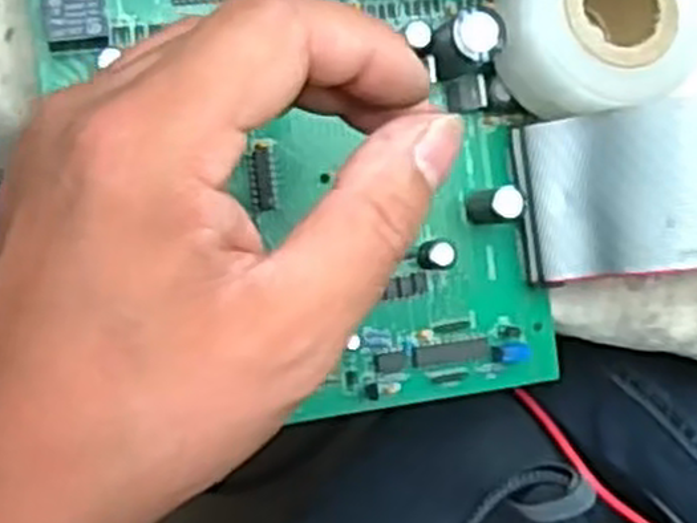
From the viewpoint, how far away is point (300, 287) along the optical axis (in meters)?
0.210

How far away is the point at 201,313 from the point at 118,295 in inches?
0.64

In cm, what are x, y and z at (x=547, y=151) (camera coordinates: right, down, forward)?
(6.4, -3.5, 33.1)

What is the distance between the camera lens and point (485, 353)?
1.151 feet

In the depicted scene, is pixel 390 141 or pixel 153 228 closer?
pixel 153 228

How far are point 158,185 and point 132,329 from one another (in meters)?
0.028

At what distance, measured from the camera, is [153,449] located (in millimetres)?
198

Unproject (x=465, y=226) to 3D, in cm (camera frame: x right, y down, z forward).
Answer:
(3.9, -1.2, 34.8)

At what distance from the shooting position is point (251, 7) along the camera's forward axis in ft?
0.650

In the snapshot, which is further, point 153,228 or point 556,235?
point 556,235

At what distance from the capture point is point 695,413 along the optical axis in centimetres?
43.3

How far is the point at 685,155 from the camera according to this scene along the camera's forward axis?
1.003ft

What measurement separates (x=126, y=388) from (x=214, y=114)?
55 millimetres

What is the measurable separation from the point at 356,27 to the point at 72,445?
0.103m

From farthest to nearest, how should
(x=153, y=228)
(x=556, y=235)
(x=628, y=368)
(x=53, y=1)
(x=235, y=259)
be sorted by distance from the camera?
1. (x=628, y=368)
2. (x=556, y=235)
3. (x=53, y=1)
4. (x=235, y=259)
5. (x=153, y=228)

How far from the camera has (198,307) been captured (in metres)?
0.196

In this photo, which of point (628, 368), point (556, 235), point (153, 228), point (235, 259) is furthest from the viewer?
point (628, 368)

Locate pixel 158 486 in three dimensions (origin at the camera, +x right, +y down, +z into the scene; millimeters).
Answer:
(-38, 45, 205)

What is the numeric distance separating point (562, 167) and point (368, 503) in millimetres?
236

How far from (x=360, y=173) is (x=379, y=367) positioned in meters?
0.132

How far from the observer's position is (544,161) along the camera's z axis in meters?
0.332

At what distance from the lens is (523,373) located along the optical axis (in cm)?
35.2

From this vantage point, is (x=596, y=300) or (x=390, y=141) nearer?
(x=390, y=141)
